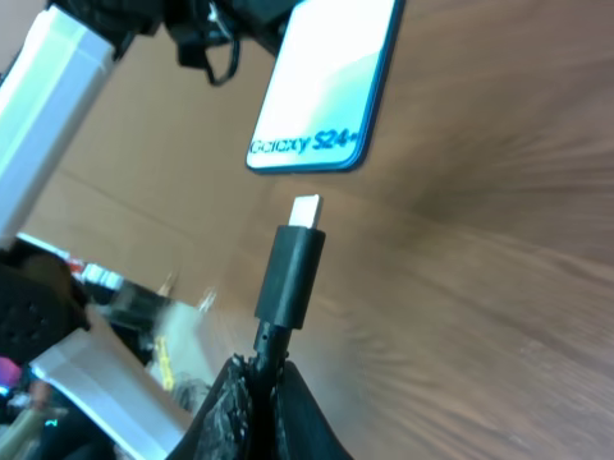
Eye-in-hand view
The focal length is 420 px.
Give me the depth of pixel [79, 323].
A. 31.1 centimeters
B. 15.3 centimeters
A. 31.1 centimeters
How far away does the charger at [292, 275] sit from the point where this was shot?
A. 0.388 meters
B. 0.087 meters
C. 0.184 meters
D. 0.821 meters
B. 0.087 meters
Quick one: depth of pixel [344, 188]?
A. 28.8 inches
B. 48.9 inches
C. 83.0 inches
A. 28.8 inches
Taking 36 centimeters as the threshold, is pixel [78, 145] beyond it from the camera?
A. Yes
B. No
A. Yes
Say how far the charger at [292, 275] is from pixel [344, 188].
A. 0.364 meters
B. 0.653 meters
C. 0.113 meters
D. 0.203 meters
B. 0.653 meters
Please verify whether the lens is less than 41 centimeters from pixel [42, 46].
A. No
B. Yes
B. Yes
